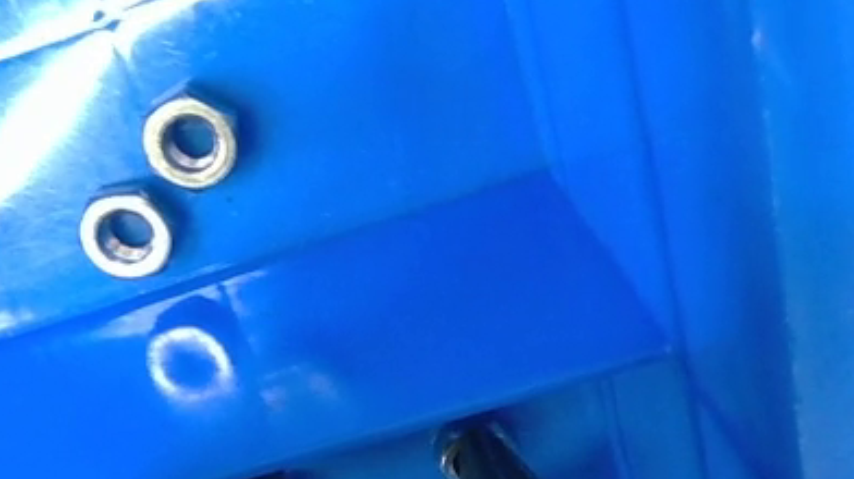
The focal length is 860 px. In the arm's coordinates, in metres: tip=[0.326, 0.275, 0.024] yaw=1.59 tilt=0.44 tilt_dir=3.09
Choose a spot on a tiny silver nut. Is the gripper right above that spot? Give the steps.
Tiny silver nut: pixel (184, 170)
Where the gripper would land: (367, 421)
Gap right in the image ≈ -0.028 m
Gap up in the image ≈ 0.049 m
Image right, in the arm's axes = (cos(yaw), sin(yaw)) = (cos(1.59), sin(1.59)) = (-0.019, 1.000)
Image up, in the arm's axes = (-sin(yaw), cos(yaw)) = (-1.000, -0.019)
Move = gap right × image right + gap up × image up = -0.028 × (-0.019, 1.000) + 0.049 × (-1.000, -0.019) = (-0.048, -0.029) m
New position = tip + move = (0.326, 0.275) + (-0.048, -0.029) = (0.278, 0.246) m
Length of the move = √((-0.048)² + (-0.029)²) = 0.056 m
Lined up (within 0.02 m)? 0.056 ≥ 0.02, so no
